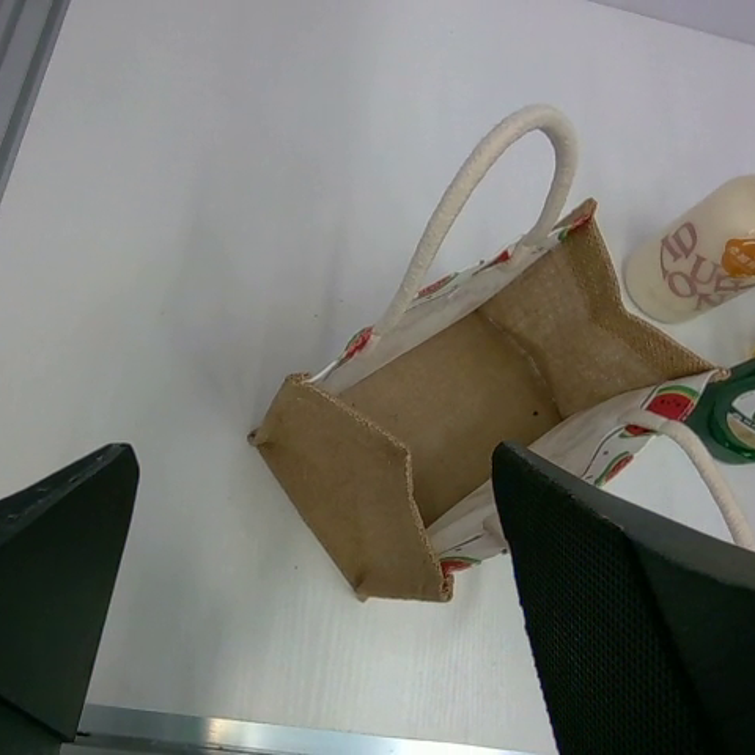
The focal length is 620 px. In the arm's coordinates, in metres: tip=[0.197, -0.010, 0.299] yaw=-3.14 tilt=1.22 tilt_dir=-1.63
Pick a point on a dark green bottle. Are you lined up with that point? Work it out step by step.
Dark green bottle: at (746, 416)
Going straight down, the gripper lands at: (238, 547)
Error right in the picture: about 0.355 m
Error up in the picture: about 0.091 m
Picture right, in the arm's axes = (cos(yaw), sin(yaw)) = (cos(-3.14), sin(-3.14)) = (-1.000, -0.002)
Picture up, in the arm's axes = (-sin(yaw), cos(yaw)) = (0.002, -1.000)
Move = error right * picture right + error up * picture up = 0.355 * (-1.000, -0.002) + 0.091 * (0.002, -1.000) = (-0.355, -0.092) m
Target = tip + move = (0.197, -0.010) + (-0.355, -0.092) = (-0.158, -0.102) m
Distance to move = sqrt((-0.355)^2 + (-0.092)^2) = 0.367 m
Lined up (within 0.02 m)? 0.367 >= 0.02, so no
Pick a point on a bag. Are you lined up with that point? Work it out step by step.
Bag: at (477, 360)
Going straight down, the gripper lands at: (238, 547)
Error right in the picture: about 0.181 m
Error up in the picture: about 0.145 m
Picture right, in the arm's axes = (cos(yaw), sin(yaw)) = (cos(-3.14), sin(-3.14)) = (-1.000, -0.002)
Picture up, in the arm's axes = (-sin(yaw), cos(yaw)) = (0.002, -1.000)
Move = error right * picture right + error up * picture up = 0.181 * (-1.000, -0.002) + 0.145 * (0.002, -1.000) = (-0.181, -0.145) m
Target = tip + move = (0.197, -0.010) + (-0.181, -0.145) = (0.016, -0.155) m
Distance to move = sqrt((-0.181)^2 + (-0.145)^2) = 0.232 m
Lined up (within 0.02 m)? 0.232 >= 0.02, so no
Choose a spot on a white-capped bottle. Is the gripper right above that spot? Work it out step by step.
White-capped bottle: at (735, 239)
Going straight down, the gripper lands at: (238, 547)
Error right in the picture: about 0.334 m
Error up in the picture: about 0.206 m
Picture right, in the arm's axes = (cos(yaw), sin(yaw)) = (cos(-3.14), sin(-3.14)) = (-1.000, -0.002)
Picture up, in the arm's axes = (-sin(yaw), cos(yaw)) = (0.002, -1.000)
Move = error right * picture right + error up * picture up = 0.334 * (-1.000, -0.002) + 0.206 * (0.002, -1.000) = (-0.334, -0.207) m
Target = tip + move = (0.197, -0.010) + (-0.334, -0.207) = (-0.137, -0.217) m
Distance to move = sqrt((-0.334)^2 + (-0.207)^2) = 0.393 m
Lined up (within 0.02 m)? 0.393 >= 0.02, so no
